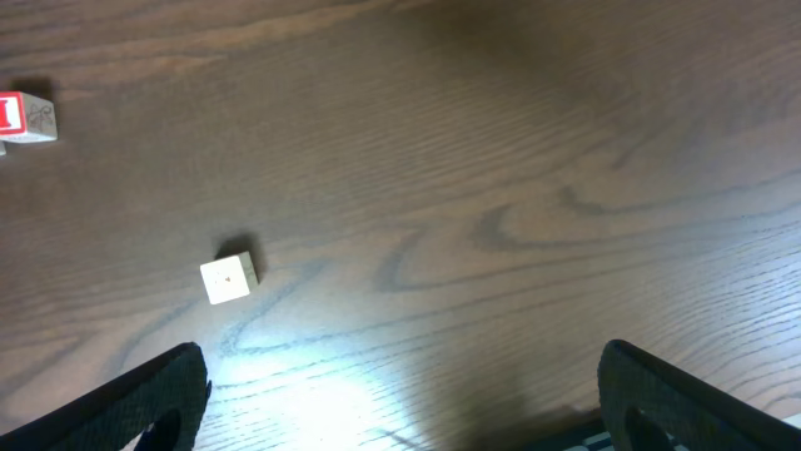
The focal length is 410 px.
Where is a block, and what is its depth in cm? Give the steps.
Position in the image: (229, 273)
Edges: (223, 258), (235, 297)
Size in pixels = √((235 − 223)² + (297 − 258)²) = 41 px
Real size ≈ 3.1 cm
Distance from the camera = focal length × real size ÷ size in pixels = 410 × 3.1 ÷ 41 = 31.0 cm
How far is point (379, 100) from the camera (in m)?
0.33
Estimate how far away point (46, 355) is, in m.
0.32
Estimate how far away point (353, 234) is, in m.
0.34
